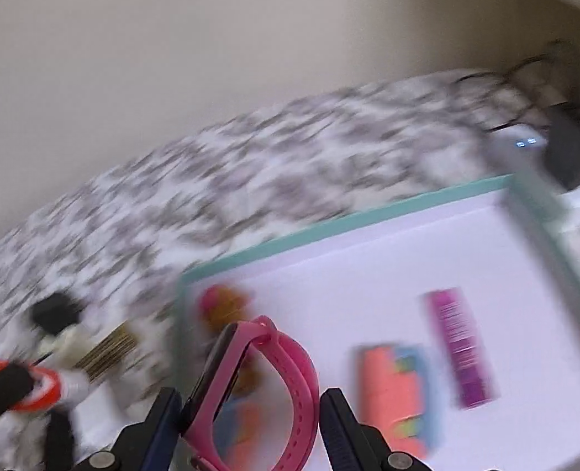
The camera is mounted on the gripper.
is the camera less than 20 centimeters away from the spot at pixel (281, 52) Answer: No.
which one closer to camera, the spot at pixel (362, 118) or the spot at pixel (285, 442)? Answer in a sentence. Answer: Comparing the spot at pixel (362, 118) with the spot at pixel (285, 442), the nearer to the camera is the spot at pixel (285, 442).
how far apart the spot at pixel (362, 118) and the spot at pixel (82, 443)
Reply in plain English. Answer: Straight-line distance, the spot at pixel (362, 118) to the spot at pixel (82, 443): 44.9 centimeters.
